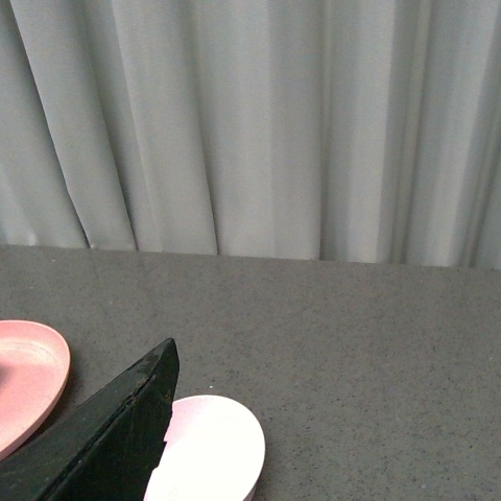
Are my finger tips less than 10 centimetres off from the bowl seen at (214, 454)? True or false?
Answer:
False.
